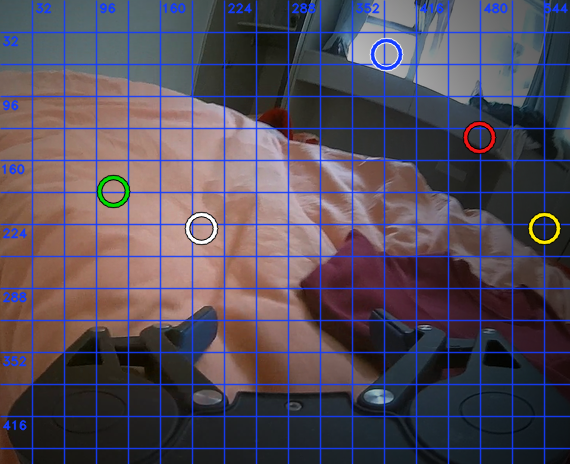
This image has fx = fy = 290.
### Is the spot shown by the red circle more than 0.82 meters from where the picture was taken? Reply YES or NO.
YES

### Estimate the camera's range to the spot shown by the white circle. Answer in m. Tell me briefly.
Roughly 0.26 meters from the viewpoint.

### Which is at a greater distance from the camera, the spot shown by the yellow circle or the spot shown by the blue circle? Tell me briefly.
Looks like the spot shown by the blue circle.

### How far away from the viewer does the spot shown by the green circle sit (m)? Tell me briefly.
Close to 0.20 meters.

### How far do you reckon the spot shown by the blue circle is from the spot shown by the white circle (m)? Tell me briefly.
Approximately 2.23 meters.

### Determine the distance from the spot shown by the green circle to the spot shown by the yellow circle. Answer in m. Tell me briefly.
That's roughly 2.07 meters.

